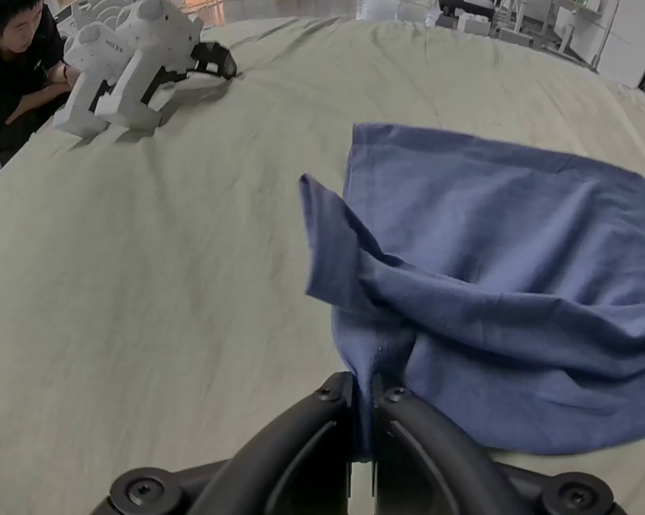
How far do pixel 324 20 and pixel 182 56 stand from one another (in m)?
0.494

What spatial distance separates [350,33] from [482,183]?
0.550 metres

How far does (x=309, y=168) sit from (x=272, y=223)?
0.235 feet

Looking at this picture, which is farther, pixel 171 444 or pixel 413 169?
pixel 413 169

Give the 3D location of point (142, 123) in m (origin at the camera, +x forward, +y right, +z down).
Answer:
(0.341, -0.255, -0.179)

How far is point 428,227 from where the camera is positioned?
0.707 ft

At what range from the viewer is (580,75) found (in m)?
0.491

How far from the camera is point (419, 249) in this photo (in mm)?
204

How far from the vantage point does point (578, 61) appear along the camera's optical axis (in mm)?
1971

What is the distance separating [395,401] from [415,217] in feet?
0.551

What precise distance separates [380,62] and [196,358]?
0.506m

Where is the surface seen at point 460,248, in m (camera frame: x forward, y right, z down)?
(0.197, 0.098, -0.006)

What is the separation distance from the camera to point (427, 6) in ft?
9.883

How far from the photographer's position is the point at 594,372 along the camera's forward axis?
122 millimetres

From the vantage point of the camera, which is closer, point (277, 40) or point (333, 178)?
point (333, 178)

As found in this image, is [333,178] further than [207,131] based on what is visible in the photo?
No

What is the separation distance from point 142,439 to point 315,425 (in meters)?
0.157

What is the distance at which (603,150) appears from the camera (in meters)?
0.292

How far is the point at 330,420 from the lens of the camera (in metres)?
0.079

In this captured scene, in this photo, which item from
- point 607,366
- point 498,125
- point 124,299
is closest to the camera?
point 607,366

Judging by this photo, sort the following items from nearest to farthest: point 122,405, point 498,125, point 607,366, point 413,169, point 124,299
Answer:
point 607,366, point 122,405, point 124,299, point 413,169, point 498,125

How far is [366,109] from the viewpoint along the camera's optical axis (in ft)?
1.095

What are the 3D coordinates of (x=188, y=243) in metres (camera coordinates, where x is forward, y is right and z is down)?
(0.234, -0.112, -0.011)
